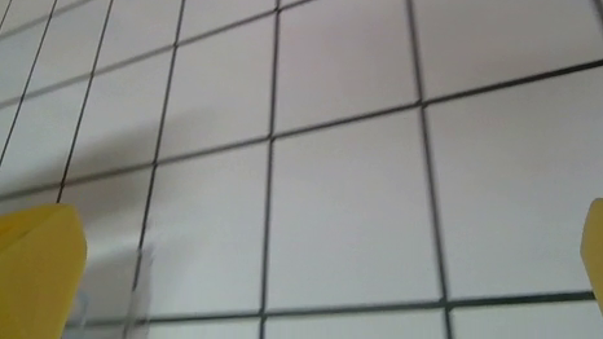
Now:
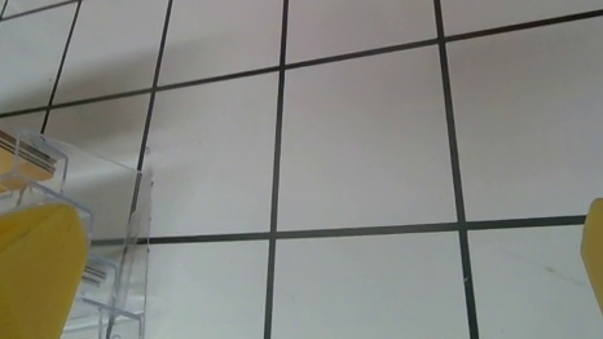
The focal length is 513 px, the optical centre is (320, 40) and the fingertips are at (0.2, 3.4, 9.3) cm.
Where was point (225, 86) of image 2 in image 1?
[219, 158]
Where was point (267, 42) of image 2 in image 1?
[257, 111]
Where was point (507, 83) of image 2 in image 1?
[488, 146]
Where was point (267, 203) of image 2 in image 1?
[257, 281]
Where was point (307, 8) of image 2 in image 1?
[295, 75]
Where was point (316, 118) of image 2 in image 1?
[305, 188]
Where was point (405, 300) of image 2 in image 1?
out of view
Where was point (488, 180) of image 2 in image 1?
[471, 252]
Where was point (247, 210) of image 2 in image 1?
[239, 287]
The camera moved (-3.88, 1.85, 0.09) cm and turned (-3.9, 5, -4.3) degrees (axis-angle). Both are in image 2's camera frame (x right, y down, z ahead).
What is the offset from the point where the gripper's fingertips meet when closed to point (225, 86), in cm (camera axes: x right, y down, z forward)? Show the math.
Match in image 1: (219, 158)
Lens distortion: small
Without the rotation = (219, 158) rotated by (3.9, -5, 4.3) degrees = (166, 114)
Parallax in x = 166 − 225 = -59 px
Pixels from centre = 166 − 320 = -154 px
Depth = (focal length × move right − pixels from centre × move ahead) ÷ parallax = (513 × (-3.88) − (-154) × 0.09) ÷ (-59) = (-1990.44 − (-13.86)) ÷ (-59) = -1976.58 ÷ (-59) = 33.5 cm
Right of the camera = (x − centre x) × depth ÷ focal length = (225 − 320) × 33.5 ÷ 513 = -6.2 cm
Down from the camera = (y − centre y) × depth ÷ focal length = (86 − 40) × 33.5 ÷ 513 = 3.0 cm
From the fingertips = (right, down, depth) − fingertips = (-6.2, 3.0, 33.5) − (0.2, 3.4, 9.3) = (-6.4, -0.4, 24.2) cm
Would closing now pinch that exact spot? no
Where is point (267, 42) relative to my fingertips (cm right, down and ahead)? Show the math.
Match in image 1: (257, 111)
Lens distortion: small
Without the rotation = (257, 111) rotated by (3.9, -5, 4.3) degrees = (208, 70)
Parallax in x = 208 − 267 = -59 px
Pixels from centre = 208 − 320 = -112 px
Depth = (focal length × move right − pixels from centre × move ahead) ÷ parallax = (513 × (-3.88) − (-112) × 0.09) ÷ (-59) = (-1990.44 − (-10.08)) ÷ (-59) = -1980.36 ÷ (-59) = 33.6 cm
Right of the camera = (x − centre x) × depth ÷ focal length = (267 − 320) × 33.6 ÷ 513 = -3.5 cm
Down from the camera = (y − centre y) × depth ÷ focal length = (42 − 40) × 33.6 ÷ 513 = 0.1 cm
From the fingertips = (right, down, depth) − fingertips = (-3.5, 0.1, 33.6) − (0.2, 3.4, 9.3) = (-3.7, -3.3, 24.3) cm
Would closing now pinch that exact spot? no
